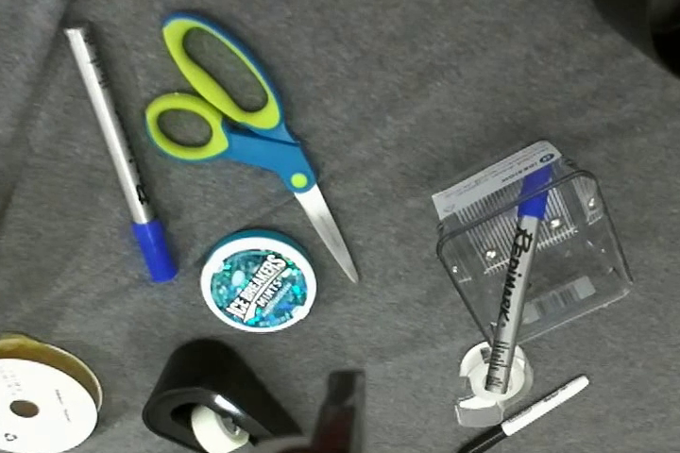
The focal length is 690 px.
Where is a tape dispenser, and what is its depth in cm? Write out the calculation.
Position in the image: (201, 388)
Edge pixels: (176, 442), (256, 376)
Size in pixels = √((256 − 176)² + (442 − 376)²) = 104 px
Real size ≈ 7.5 cm
Depth = focal length × real size / size in pixels = 690 × 7.5 / 104 = 49.8 cm
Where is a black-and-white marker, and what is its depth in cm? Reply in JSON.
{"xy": [528, 417], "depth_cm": 60.8}
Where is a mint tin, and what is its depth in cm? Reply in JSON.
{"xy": [258, 283], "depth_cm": 47.9}
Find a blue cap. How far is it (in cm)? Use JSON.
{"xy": [534, 195], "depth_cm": 43.8}
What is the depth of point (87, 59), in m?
0.39
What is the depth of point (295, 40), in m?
0.40
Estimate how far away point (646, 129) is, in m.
0.47
